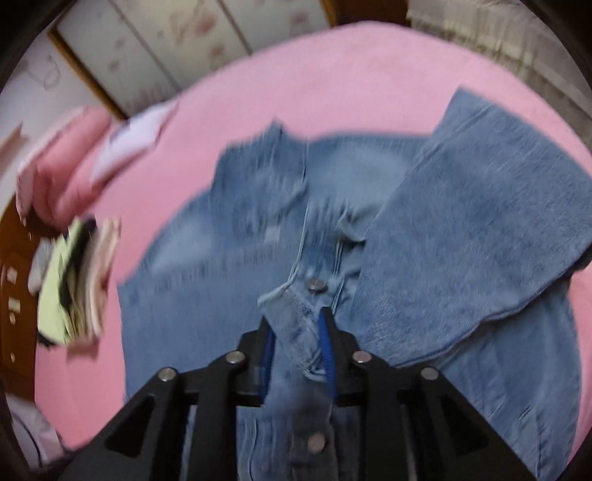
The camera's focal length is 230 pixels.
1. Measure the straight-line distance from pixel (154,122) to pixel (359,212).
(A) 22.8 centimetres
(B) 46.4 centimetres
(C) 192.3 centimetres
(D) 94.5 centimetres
D
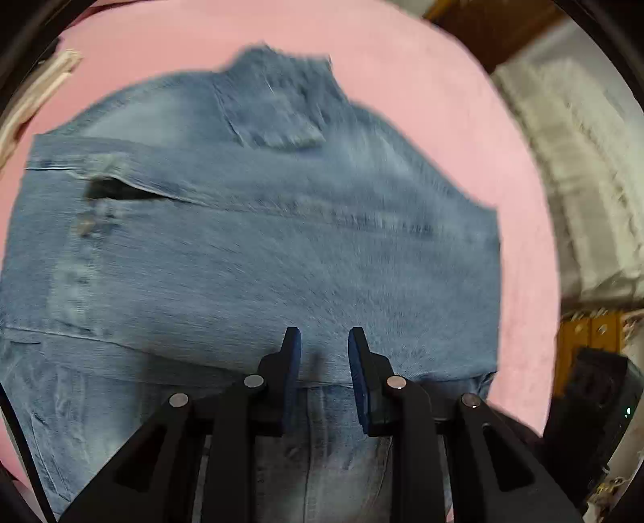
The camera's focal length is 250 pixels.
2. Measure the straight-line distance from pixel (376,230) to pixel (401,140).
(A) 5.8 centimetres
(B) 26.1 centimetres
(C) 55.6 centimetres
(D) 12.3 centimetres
D
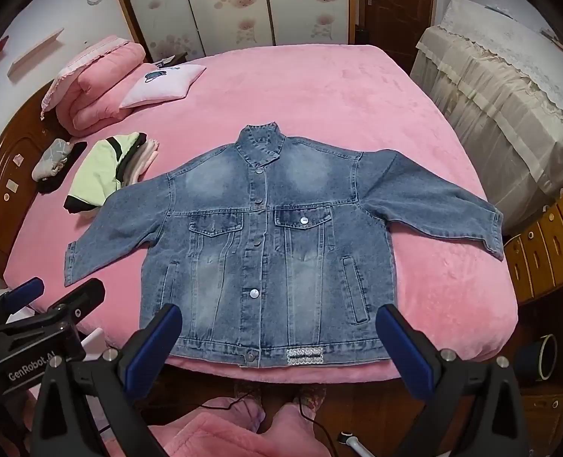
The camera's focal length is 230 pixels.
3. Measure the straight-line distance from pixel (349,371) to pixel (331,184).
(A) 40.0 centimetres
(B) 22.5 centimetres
A
